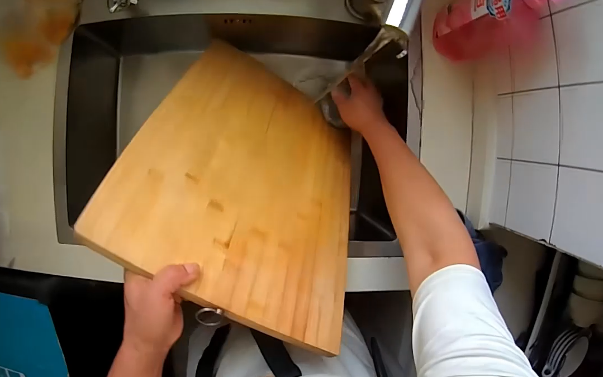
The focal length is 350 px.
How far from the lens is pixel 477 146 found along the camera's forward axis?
1.702 feet

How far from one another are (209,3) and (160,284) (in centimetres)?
42.5

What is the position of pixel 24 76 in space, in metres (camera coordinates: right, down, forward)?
(-0.454, -0.199, 0.413)

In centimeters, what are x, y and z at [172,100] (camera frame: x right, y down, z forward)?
(-16.6, -11.7, 41.8)

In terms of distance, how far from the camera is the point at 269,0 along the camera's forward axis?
47.8 centimetres

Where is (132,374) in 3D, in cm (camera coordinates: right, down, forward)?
(-15.7, 17.6, 26.2)

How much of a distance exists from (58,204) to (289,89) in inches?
17.88

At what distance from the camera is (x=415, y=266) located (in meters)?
0.361

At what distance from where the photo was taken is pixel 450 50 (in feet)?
1.622

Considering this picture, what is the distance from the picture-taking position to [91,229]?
0.866ft

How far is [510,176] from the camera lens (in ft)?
1.495

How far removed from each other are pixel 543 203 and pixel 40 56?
79.3cm

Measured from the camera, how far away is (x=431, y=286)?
304mm

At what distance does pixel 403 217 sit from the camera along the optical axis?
15.77 inches

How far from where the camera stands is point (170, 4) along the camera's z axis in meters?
0.461
